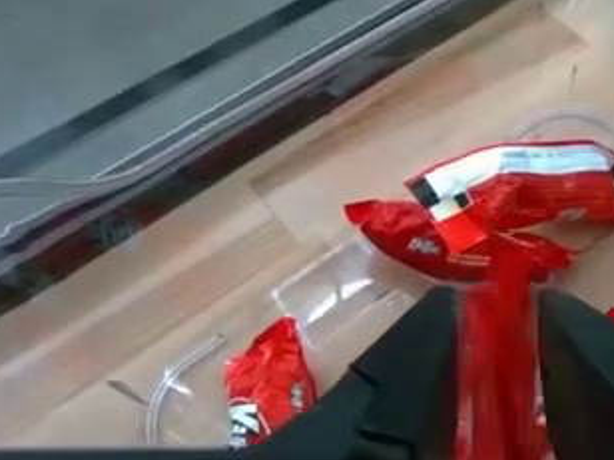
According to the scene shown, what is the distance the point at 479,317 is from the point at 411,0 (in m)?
0.180

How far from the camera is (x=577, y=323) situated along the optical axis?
8.4cm

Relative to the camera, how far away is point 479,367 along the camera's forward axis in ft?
0.644

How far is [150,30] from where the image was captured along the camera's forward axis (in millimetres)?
1772

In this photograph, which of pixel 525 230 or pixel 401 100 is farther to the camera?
pixel 401 100

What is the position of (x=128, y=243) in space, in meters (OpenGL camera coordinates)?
(-0.073, -0.005, -0.293)

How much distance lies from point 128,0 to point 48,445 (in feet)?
5.894

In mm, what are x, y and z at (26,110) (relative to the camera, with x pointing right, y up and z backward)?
(-658, 292, -1709)

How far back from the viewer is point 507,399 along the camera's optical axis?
19.0 cm

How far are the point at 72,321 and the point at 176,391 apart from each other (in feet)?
0.186

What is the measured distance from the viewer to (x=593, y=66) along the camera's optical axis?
28.5 cm

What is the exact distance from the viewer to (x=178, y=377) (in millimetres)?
255

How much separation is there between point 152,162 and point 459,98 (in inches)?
5.46

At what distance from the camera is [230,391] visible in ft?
0.748

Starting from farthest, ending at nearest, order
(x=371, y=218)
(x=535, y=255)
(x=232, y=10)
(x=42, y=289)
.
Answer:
(x=232, y=10)
(x=42, y=289)
(x=371, y=218)
(x=535, y=255)

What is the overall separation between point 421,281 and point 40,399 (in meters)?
0.147

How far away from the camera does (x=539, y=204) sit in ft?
0.721

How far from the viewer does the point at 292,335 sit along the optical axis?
0.750 ft

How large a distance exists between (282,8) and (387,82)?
58.75 inches

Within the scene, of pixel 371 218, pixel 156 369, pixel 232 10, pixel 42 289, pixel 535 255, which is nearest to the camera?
pixel 535 255

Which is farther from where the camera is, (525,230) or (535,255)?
(525,230)

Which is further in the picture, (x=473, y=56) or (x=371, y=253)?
(x=473, y=56)

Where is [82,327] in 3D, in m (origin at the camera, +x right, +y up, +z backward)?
(-0.085, -0.038, -0.276)
